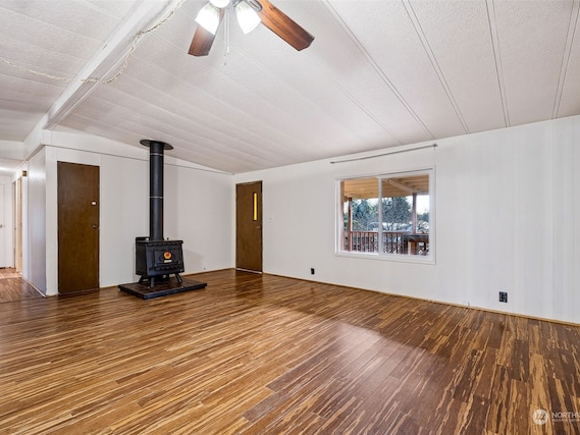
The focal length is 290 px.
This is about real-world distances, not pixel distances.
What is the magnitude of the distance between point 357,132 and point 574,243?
2.74 meters

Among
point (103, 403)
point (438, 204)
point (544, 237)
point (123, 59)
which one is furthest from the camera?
point (438, 204)

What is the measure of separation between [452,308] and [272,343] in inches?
102

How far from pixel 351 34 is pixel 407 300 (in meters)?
3.55

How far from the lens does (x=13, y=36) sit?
7.56 ft

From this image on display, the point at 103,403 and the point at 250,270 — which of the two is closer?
the point at 103,403

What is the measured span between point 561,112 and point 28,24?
5077mm

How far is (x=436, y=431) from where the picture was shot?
160cm

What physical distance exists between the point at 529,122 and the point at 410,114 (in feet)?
4.76

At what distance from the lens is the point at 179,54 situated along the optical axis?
252cm

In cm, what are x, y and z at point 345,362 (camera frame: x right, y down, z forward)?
(45, 118, 236)

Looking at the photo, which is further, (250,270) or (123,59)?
(250,270)

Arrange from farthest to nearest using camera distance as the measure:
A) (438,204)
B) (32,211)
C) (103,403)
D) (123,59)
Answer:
(32,211)
(438,204)
(123,59)
(103,403)

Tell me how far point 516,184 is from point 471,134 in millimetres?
837

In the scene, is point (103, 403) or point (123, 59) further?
point (123, 59)

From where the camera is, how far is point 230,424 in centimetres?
161

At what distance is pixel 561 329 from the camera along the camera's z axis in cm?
313

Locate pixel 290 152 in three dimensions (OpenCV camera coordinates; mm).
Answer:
(-7, -1135, 5002)

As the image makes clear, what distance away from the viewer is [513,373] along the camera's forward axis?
2.22 metres

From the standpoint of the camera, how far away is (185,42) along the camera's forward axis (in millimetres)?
2377

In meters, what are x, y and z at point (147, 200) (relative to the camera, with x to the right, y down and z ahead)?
(-2.72, -0.33, 5.39)

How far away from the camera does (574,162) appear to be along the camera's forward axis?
3.26m

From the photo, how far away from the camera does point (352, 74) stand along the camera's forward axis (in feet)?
8.56
